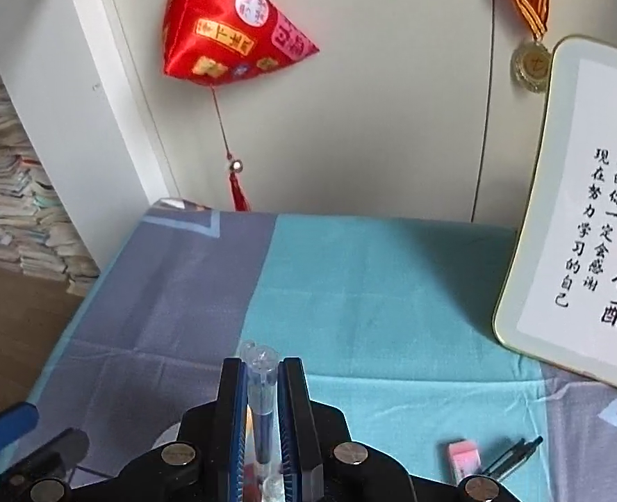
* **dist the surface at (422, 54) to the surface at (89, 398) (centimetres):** 53
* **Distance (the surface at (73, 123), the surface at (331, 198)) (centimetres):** 45
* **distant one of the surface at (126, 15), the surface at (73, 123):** surface at (73, 123)
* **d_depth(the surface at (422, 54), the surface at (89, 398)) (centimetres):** 18
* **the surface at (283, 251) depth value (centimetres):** 42
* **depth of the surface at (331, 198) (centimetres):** 69
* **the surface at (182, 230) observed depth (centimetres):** 46
